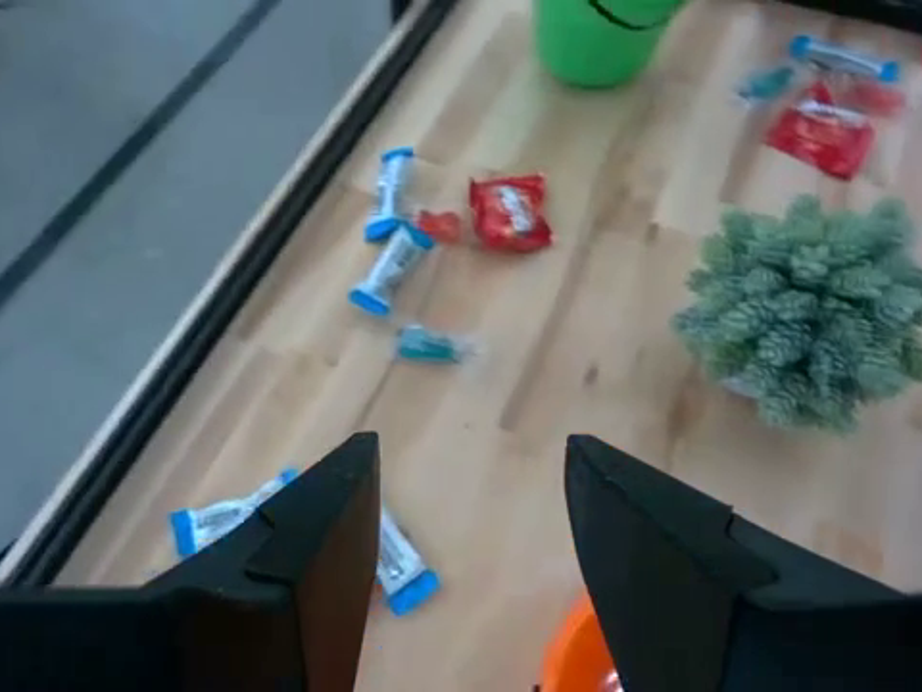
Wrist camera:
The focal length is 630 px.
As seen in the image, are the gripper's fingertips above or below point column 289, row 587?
In the image, the gripper's fingertips are above point column 289, row 587.
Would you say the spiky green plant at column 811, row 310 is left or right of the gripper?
Looks like right.
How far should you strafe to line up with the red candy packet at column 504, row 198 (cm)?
Approximately 6.0 cm to the right.
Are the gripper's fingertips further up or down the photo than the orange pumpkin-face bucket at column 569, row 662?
The gripper's fingertips are further up in the photo.
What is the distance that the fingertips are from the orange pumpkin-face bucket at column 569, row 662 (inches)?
roughly 8.2 in
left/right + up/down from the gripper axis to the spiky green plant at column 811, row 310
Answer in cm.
It's 21.1 cm to the right and 4.2 cm down.
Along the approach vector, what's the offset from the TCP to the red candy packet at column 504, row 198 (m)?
Roughly 0.442 m.
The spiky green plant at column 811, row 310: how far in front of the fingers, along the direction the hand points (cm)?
24.1 cm in the pointing direction.
